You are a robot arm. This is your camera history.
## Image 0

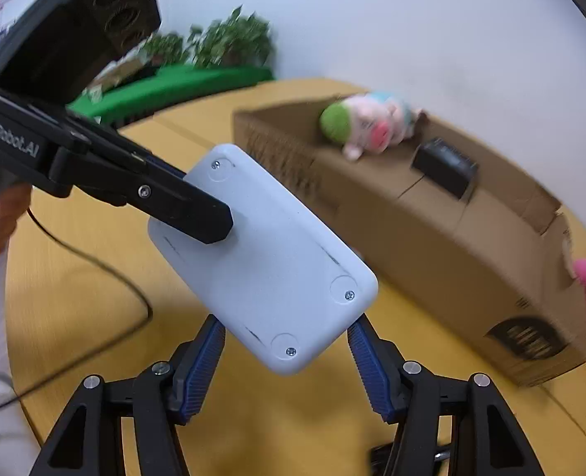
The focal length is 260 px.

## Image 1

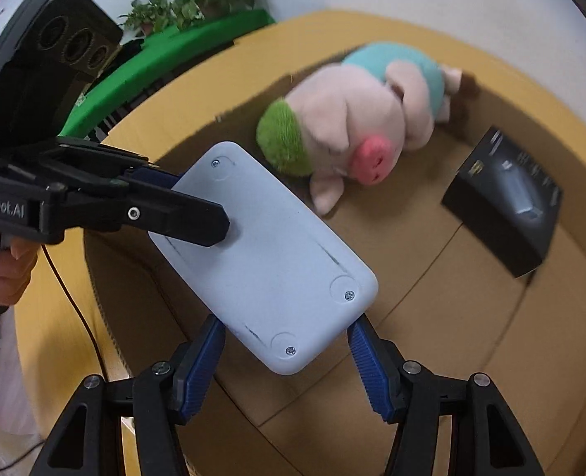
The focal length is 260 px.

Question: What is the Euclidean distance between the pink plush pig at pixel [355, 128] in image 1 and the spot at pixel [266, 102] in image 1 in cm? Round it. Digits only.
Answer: 8

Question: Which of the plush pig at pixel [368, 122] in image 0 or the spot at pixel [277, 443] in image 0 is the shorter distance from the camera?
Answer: spot at pixel [277, 443] in image 0

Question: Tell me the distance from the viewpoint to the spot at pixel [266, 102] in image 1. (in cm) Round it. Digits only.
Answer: 18

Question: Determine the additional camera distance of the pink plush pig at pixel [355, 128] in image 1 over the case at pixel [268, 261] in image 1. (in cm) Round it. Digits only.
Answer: 4

